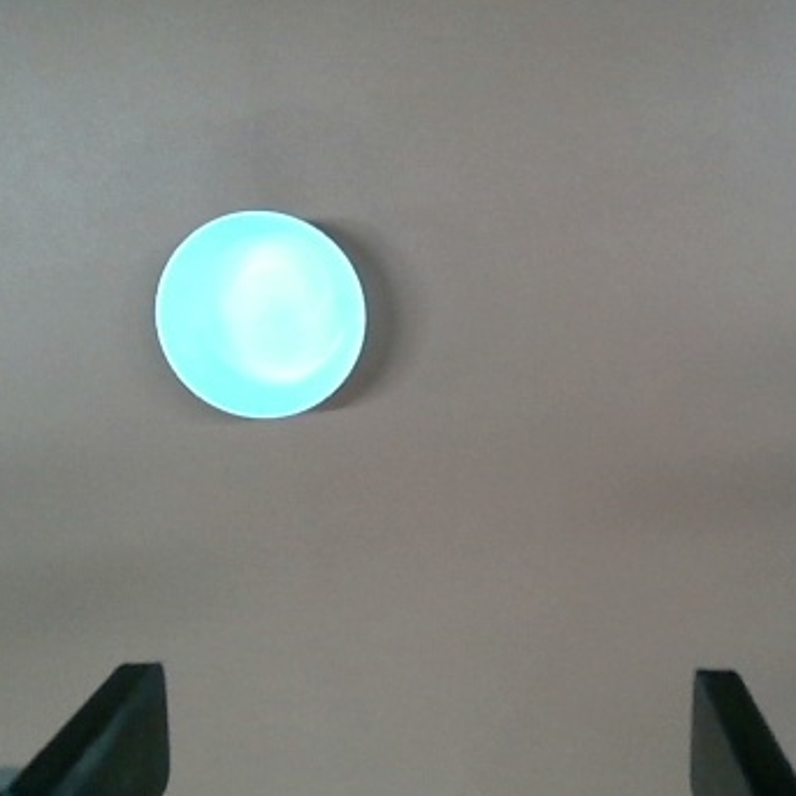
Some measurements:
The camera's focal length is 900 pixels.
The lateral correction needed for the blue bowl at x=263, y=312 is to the left.
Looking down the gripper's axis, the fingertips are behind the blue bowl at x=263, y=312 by 15.6 inches.
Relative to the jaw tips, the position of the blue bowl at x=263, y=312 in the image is higher.
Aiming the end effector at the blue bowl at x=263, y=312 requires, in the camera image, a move up.
